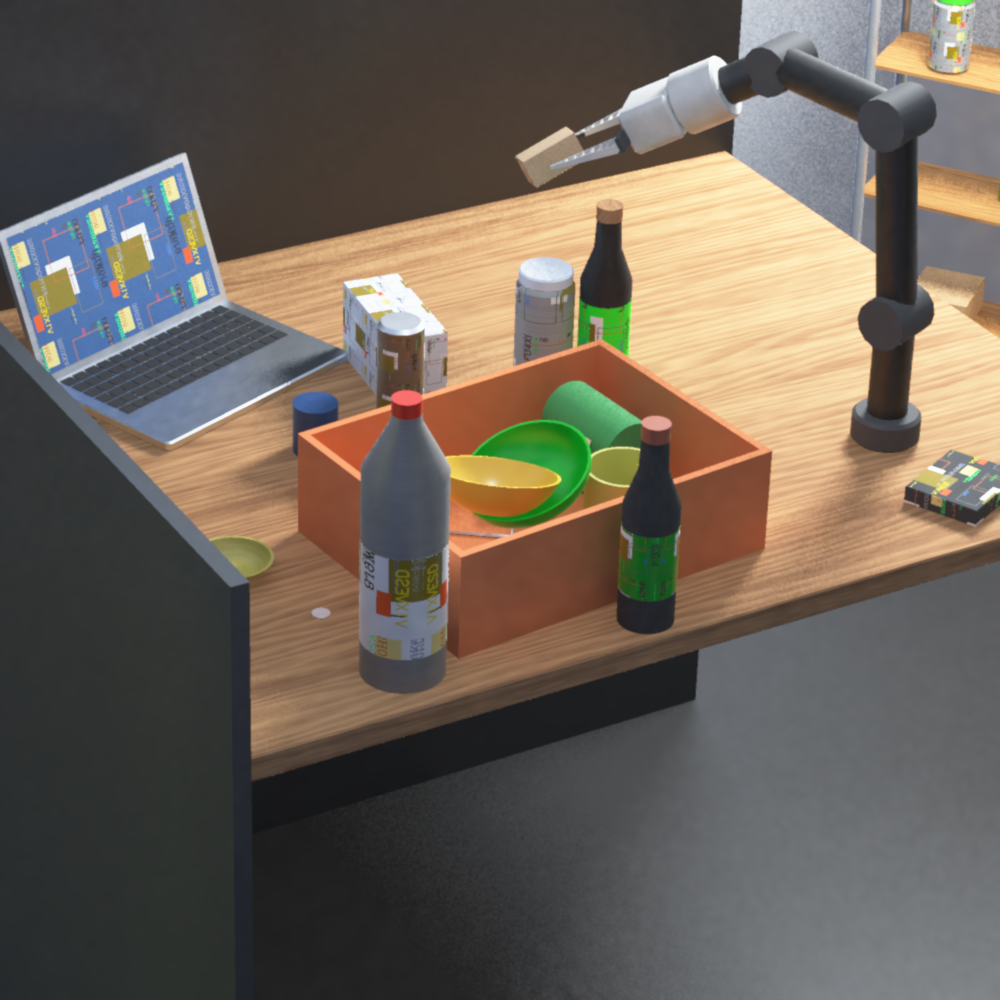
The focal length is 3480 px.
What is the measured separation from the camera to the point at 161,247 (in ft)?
13.420

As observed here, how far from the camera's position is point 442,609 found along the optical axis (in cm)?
343.6

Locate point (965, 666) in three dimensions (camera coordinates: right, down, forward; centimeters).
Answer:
(68.9, 24.6, 514.8)

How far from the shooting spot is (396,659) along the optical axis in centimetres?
343.8

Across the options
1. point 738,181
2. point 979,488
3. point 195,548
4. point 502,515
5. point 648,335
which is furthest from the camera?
point 738,181

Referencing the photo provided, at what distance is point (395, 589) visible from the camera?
339.8cm

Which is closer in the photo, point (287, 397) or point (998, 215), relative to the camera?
point (287, 397)

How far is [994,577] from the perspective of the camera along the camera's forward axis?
5.370m

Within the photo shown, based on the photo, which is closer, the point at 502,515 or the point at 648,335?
the point at 502,515

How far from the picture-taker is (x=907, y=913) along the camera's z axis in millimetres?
4619

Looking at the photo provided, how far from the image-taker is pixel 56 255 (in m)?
3.976

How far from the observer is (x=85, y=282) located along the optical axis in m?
4.007

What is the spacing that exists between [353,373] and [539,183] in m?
0.314

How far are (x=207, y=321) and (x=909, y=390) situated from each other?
837mm

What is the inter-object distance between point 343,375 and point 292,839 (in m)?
0.924

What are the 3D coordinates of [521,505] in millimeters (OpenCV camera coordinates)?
(22, 6, 3555)

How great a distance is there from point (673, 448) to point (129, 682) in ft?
2.195
